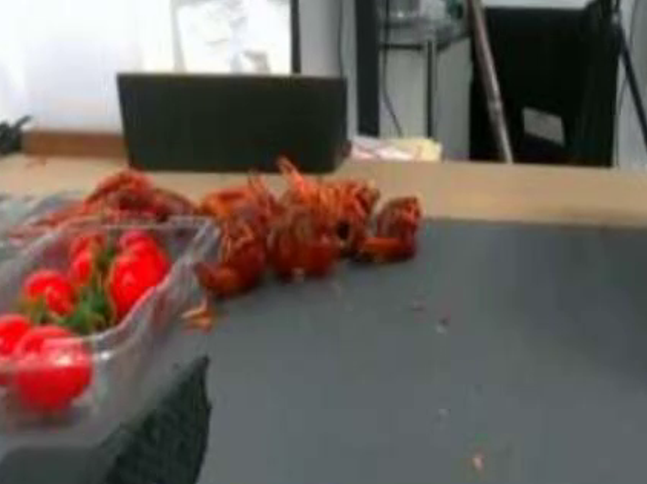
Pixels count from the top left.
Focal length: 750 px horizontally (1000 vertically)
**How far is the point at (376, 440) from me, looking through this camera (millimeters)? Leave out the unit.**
330

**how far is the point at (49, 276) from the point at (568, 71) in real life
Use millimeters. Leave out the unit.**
2522

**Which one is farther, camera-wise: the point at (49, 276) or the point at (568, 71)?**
point at (568, 71)

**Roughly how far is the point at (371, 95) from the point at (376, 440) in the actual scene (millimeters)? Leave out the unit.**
1288

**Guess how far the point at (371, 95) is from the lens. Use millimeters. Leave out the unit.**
1582

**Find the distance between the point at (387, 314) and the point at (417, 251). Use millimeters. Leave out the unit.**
119

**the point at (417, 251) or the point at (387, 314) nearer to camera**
point at (387, 314)

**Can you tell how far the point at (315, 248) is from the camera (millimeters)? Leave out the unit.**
528

